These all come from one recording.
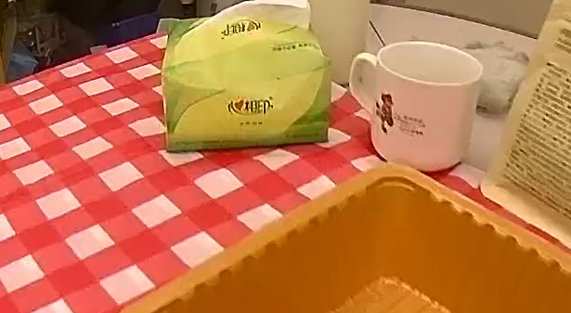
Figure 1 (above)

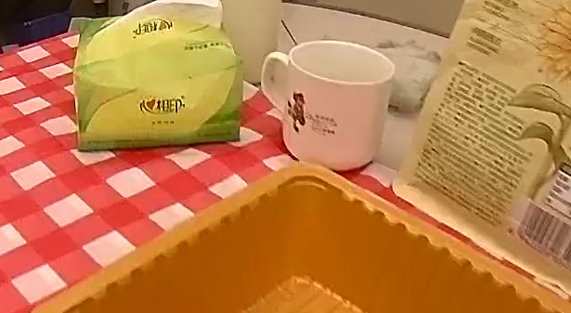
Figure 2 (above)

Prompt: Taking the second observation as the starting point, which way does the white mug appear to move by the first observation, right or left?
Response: right

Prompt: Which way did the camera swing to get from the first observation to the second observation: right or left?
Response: right

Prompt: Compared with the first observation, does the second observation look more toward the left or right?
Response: right

